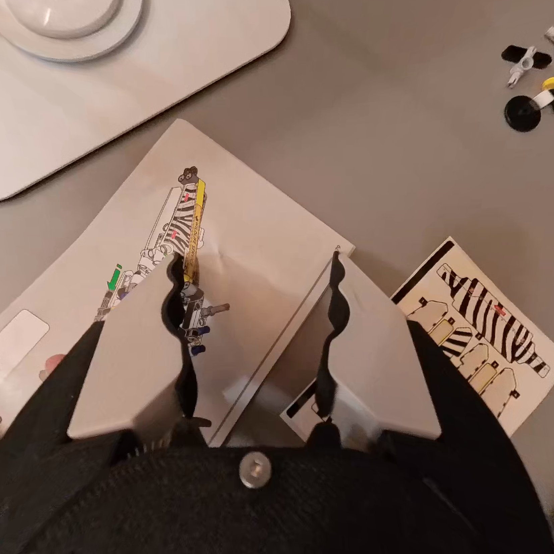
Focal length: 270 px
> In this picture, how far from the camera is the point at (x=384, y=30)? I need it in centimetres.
18
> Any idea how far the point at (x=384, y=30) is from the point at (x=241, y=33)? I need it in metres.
0.09
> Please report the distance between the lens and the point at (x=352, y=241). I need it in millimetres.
165
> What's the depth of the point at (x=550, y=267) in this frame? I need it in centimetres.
18
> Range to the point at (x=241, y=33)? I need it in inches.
7
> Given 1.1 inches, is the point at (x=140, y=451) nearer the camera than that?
no
